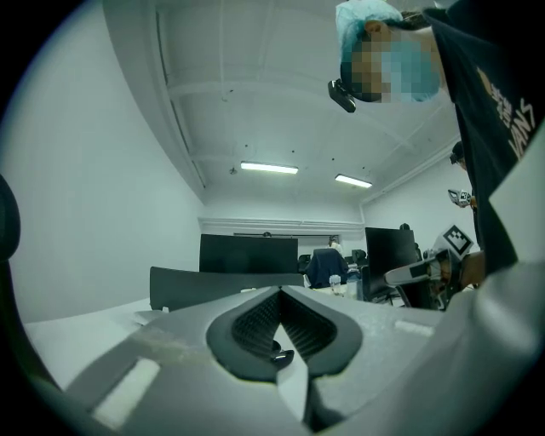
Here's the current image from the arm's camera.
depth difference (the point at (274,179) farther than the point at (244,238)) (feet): 9.3
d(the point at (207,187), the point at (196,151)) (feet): 4.0
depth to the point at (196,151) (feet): 8.6
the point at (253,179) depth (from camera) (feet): 11.8
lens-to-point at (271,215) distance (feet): 11.6
